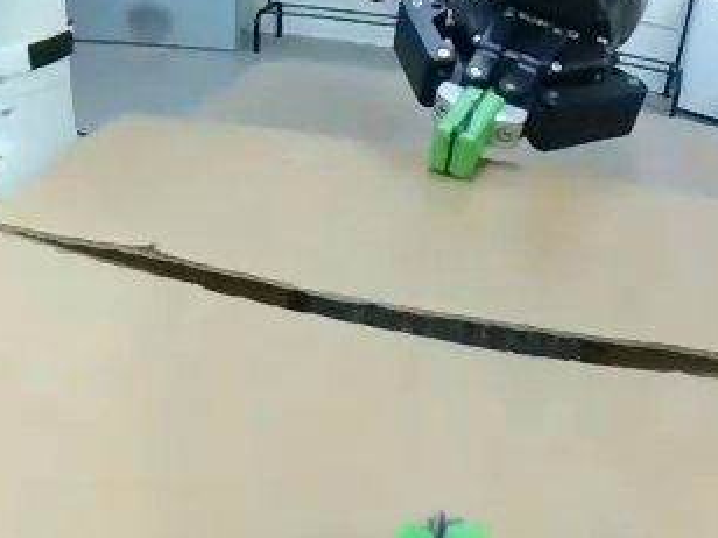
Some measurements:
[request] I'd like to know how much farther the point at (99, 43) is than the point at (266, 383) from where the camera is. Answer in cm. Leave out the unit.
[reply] 382.3
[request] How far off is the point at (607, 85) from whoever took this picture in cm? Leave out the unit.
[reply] 36.0
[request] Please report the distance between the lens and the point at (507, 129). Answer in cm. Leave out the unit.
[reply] 34.7
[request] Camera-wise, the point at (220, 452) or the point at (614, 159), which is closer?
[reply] point at (220, 452)
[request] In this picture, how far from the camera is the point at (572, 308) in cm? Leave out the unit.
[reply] 25.3
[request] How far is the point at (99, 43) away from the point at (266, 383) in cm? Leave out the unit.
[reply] 421.2
